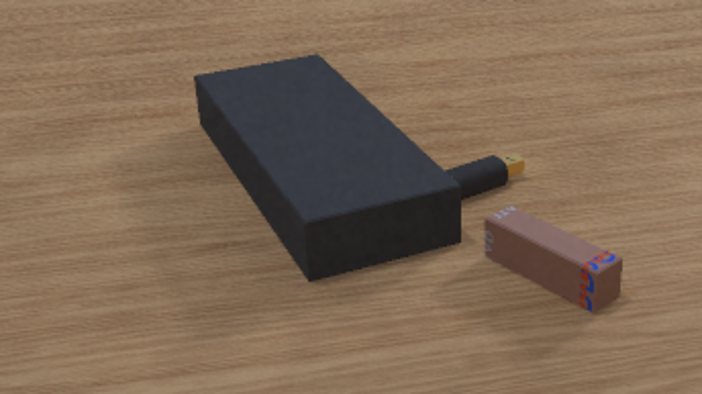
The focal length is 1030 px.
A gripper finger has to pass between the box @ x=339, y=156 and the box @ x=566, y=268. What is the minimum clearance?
14 mm
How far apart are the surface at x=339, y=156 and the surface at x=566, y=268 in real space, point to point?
113 mm
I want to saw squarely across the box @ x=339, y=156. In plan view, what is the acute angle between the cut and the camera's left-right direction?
20 degrees
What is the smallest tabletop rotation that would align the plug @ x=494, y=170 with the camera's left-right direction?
30 degrees
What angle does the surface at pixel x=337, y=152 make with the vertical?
90 degrees
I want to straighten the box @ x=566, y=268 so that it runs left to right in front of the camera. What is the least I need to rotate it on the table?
51 degrees
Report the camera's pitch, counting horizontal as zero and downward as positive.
28 degrees
